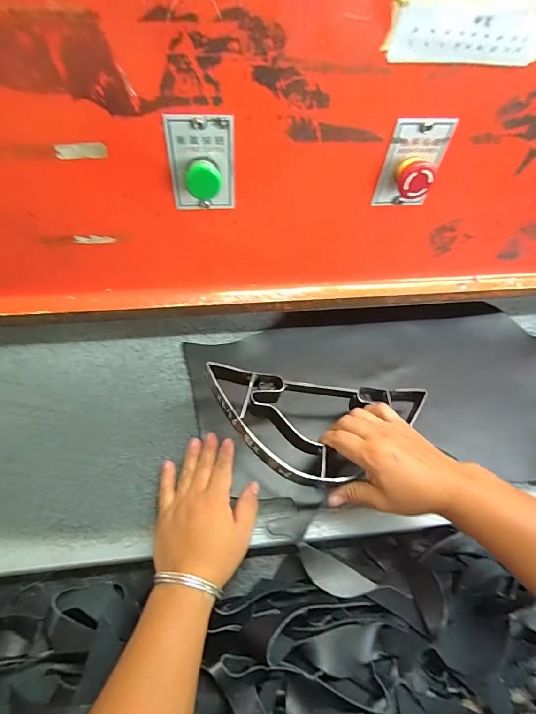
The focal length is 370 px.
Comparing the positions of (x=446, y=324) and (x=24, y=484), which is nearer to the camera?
(x=24, y=484)

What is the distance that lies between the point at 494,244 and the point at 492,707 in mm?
504

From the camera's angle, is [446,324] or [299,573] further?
[446,324]

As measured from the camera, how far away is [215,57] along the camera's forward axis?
11.26 inches

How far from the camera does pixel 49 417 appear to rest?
1.474ft

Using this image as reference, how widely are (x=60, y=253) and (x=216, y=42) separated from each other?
0.266m

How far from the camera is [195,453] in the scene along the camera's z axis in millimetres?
426

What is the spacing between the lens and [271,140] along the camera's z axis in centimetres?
34.3

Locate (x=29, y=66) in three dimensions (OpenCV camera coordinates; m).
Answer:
(-0.177, -0.216, 0.275)

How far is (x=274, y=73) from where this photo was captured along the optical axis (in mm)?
299

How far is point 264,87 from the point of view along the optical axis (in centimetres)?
30.7

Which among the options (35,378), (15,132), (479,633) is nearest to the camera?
(15,132)

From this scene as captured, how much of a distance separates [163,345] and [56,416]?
158 mm

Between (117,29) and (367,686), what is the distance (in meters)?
0.573

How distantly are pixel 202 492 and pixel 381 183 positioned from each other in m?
0.375

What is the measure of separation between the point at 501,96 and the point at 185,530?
1.630 feet

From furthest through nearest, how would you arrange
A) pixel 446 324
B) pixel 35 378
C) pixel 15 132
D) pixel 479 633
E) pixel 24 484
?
pixel 446 324
pixel 35 378
pixel 24 484
pixel 479 633
pixel 15 132

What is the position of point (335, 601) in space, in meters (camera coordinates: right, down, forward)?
(0.068, 0.247, 0.372)

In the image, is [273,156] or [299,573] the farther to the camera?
[299,573]

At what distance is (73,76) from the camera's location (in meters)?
0.284

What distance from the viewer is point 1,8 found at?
24.8cm

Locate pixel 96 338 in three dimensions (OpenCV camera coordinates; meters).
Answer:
(-0.249, -0.026, 0.538)

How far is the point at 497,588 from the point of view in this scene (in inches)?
15.31
